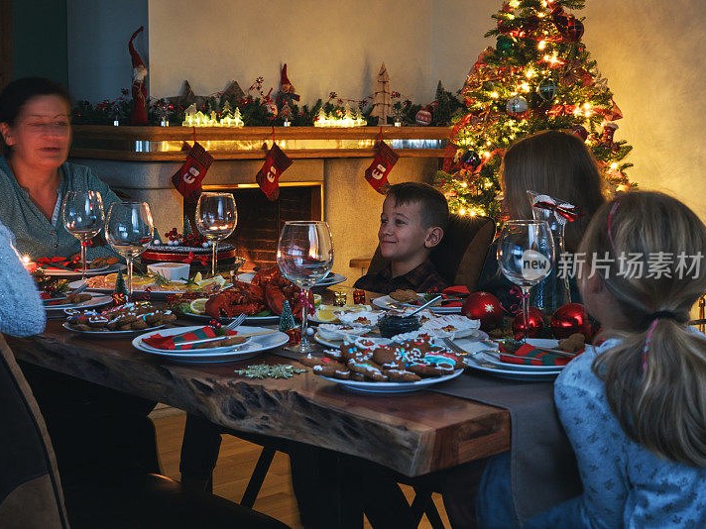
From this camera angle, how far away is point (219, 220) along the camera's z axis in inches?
73.5

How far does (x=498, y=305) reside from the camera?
4.81 ft

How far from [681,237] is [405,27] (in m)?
4.44

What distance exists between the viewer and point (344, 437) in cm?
97

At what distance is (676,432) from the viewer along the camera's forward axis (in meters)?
0.97

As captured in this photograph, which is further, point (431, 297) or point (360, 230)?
point (360, 230)

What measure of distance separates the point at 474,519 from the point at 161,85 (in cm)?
330

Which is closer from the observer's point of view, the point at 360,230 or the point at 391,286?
the point at 391,286

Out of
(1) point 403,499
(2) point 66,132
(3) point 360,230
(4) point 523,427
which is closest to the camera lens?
(4) point 523,427

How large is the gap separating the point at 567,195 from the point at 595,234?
955 mm

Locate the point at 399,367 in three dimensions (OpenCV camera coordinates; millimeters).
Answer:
(61, 136, 1071)

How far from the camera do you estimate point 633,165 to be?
14.4 feet

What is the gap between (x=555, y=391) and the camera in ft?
3.45

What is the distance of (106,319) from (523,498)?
2.56 feet

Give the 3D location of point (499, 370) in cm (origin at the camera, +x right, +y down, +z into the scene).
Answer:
(20, 15, 113)

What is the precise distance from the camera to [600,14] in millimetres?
4563

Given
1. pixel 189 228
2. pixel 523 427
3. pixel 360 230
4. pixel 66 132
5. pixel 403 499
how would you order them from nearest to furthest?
pixel 523 427 → pixel 403 499 → pixel 66 132 → pixel 189 228 → pixel 360 230

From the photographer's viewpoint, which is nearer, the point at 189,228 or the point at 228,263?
the point at 228,263

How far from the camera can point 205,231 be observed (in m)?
1.88

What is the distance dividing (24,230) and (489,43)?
11.5 feet

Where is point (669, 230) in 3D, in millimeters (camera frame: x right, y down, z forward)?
(426, -46, 1088)

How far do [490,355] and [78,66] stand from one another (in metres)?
3.79

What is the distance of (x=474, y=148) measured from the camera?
14.2 ft
